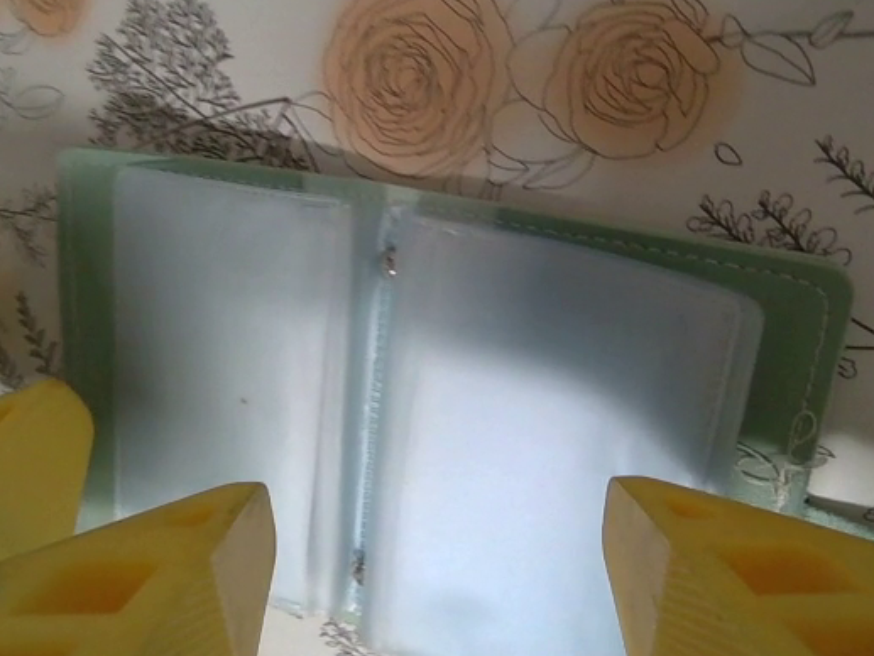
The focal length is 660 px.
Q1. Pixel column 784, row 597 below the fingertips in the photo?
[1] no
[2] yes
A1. 2

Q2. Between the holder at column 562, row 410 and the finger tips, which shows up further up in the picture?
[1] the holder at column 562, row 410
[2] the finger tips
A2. 1

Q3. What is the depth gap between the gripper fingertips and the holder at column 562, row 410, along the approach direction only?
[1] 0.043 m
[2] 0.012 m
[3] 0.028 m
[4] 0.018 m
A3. 3

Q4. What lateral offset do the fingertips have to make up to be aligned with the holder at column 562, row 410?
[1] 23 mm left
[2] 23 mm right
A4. 2

